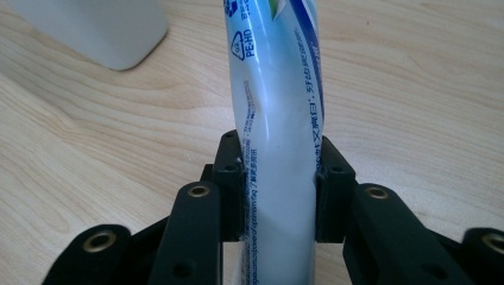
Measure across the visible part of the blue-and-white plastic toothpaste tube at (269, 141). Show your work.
True span ≈ 2.5 cm
Opposite edges: (240, 144), (322, 138)
Apparent span = √((322 − 240)² + (144 − 138)²) = 82 px
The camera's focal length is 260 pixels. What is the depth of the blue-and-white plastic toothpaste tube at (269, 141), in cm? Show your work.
Distance = focal length × true span / apparent span = 260 × 2.5 / 82 = 7.9 cm
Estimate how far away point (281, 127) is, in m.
0.076
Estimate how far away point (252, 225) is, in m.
0.081
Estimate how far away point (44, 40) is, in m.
0.248
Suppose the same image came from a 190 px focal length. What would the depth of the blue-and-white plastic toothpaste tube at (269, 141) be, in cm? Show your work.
Distance = focal length × true span / apparent span = 190 × 2.5 / 82 = 5.8 cm
